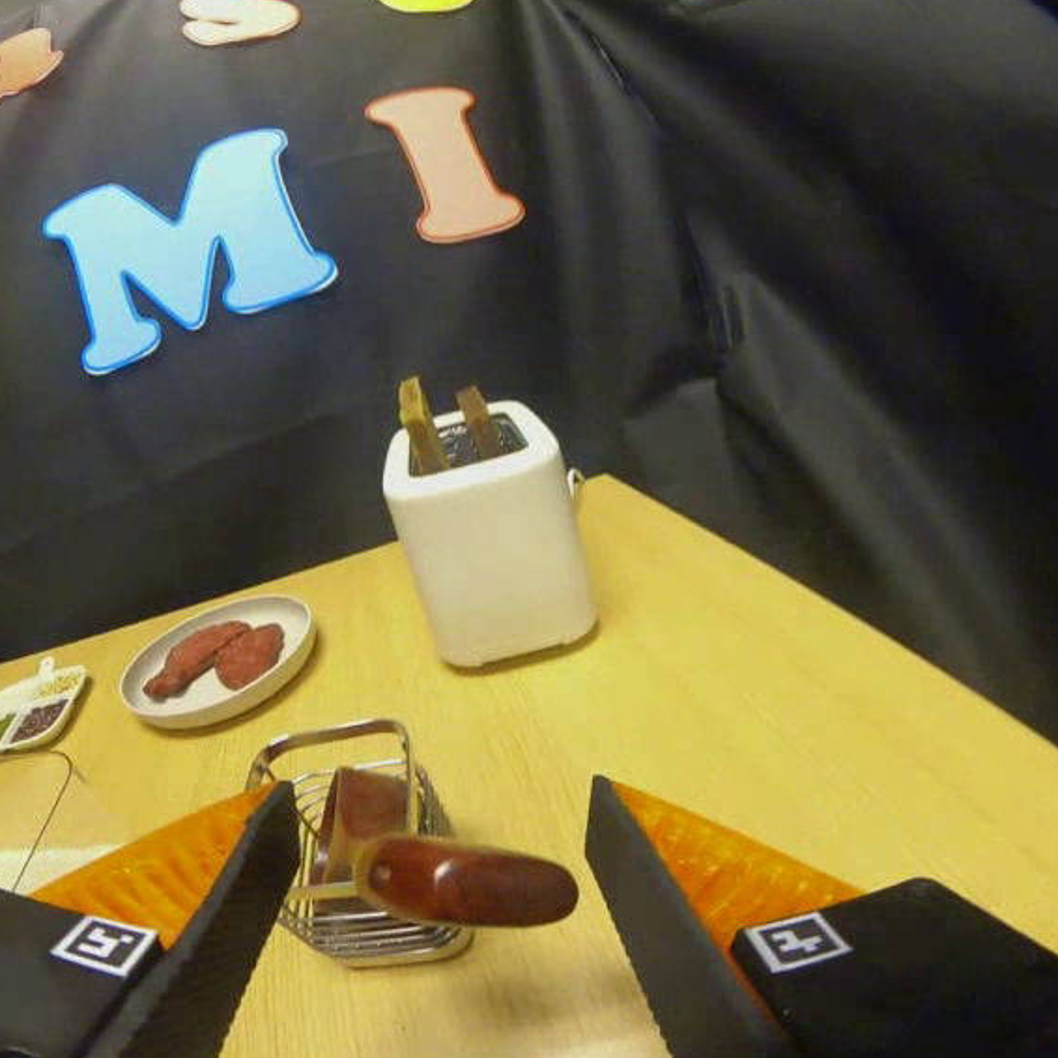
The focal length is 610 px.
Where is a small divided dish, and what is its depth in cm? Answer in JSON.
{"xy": [27, 711], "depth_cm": 51.0}
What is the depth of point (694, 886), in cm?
8.9
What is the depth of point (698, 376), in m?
0.781
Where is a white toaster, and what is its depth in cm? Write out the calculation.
Pixel: (490, 539)
Edge pixels: (398, 537), (574, 494)
Apparent span = √((574 - 398)² + (537 - 494)²) = 181 px
True span ≈ 11.5 cm
Depth = focal length × true span / apparent span = 610 × 11.5 / 181 = 38.8 cm
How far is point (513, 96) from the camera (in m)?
0.648
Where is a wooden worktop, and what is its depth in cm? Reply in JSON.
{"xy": [774, 698], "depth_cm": 29.6}
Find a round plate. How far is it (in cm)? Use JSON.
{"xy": [219, 660], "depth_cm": 51.8}
